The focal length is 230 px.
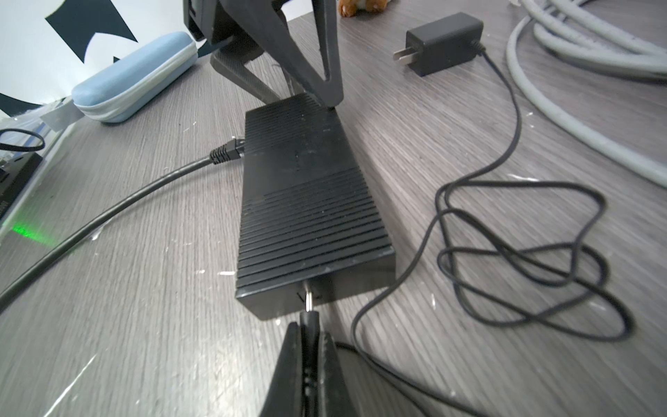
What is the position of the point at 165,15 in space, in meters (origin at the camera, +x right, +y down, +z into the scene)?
(-0.263, -0.314, 0.401)

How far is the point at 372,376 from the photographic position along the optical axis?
91 millimetres

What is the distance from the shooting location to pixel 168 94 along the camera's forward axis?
0.319 metres

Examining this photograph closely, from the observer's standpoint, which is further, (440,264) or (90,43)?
(90,43)

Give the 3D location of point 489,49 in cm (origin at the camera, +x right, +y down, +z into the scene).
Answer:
(15.2, -13.5, 20.8)

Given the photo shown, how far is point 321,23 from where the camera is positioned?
139 mm

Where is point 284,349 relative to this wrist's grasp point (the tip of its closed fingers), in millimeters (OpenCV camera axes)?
(-11, -5, -13)

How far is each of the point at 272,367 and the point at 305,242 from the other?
0.172 ft

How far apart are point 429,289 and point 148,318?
146 millimetres

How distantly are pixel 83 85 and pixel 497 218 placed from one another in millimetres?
441

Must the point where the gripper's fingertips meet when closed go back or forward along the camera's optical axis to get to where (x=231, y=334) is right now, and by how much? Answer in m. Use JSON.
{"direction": "forward", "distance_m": 0.018}

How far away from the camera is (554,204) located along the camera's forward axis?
114mm

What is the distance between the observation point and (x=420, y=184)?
13.8cm

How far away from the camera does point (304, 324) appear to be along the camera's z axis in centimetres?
9.2

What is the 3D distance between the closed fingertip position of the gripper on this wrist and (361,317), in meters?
0.023

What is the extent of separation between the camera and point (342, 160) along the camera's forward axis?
0.408ft

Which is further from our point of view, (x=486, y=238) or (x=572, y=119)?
(x=572, y=119)

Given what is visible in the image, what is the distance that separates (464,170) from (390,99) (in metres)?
0.092

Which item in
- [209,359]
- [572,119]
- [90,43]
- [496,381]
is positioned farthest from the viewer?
[90,43]

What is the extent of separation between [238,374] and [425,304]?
0.086 meters

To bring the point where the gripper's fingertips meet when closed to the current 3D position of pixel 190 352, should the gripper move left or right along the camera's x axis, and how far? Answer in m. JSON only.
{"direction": "left", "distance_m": 0.060}

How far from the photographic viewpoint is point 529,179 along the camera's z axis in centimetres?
12.4

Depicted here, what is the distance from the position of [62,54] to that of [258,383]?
590 millimetres

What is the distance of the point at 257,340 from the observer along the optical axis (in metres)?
0.108

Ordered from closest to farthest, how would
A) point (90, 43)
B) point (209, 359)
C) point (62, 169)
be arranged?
point (209, 359)
point (62, 169)
point (90, 43)

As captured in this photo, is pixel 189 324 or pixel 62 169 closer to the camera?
pixel 189 324

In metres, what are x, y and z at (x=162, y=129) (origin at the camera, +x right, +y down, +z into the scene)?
(-0.174, -0.085, 0.261)
